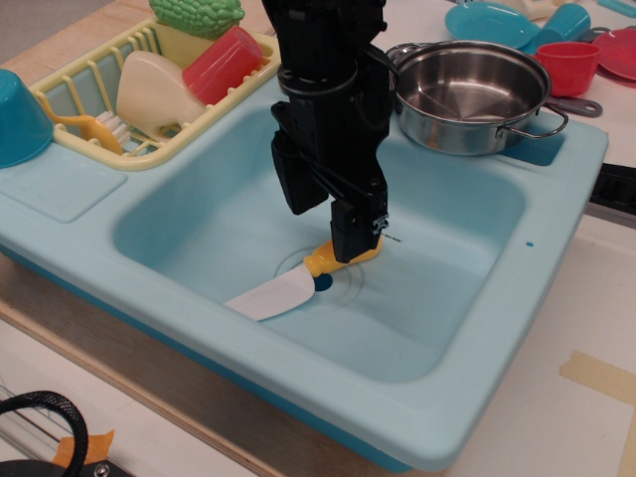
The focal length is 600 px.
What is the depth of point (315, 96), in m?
0.286
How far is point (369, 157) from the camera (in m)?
0.316
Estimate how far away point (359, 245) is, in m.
0.349
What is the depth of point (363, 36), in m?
0.281
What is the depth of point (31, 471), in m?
0.268
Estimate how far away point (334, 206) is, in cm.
31.8
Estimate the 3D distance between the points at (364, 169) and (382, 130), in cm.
3.2
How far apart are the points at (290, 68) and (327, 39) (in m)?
0.028
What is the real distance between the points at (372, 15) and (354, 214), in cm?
9.7
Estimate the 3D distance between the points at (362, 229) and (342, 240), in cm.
1.3
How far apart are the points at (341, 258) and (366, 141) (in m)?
0.069
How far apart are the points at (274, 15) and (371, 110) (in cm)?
7.0
